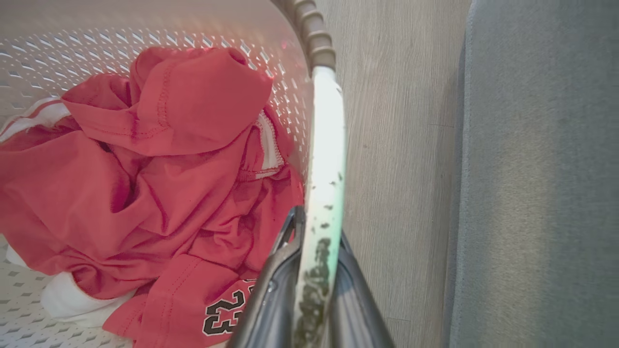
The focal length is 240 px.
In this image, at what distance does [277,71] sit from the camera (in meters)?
0.152

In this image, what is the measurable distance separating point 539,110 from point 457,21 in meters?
0.359

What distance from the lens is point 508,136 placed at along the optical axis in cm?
17.8

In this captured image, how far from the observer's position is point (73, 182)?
165 millimetres

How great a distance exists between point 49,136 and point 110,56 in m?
0.084

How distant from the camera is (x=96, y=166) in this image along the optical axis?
16.5 centimetres

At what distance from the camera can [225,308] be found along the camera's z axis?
6.29 inches

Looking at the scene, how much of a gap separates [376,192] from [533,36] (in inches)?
9.79

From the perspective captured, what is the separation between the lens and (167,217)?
17.1 cm

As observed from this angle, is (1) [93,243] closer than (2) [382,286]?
Yes

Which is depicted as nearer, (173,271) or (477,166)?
(173,271)

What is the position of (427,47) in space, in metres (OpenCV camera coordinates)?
(0.206, -0.216, 0.405)

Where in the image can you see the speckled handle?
[328,145]

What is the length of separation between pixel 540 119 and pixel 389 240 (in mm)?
247

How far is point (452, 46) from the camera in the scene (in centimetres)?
40.3

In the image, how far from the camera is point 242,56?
0.151 metres

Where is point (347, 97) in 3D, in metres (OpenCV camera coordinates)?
(0.067, -0.126, 0.399)

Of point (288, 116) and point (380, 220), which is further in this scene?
point (380, 220)
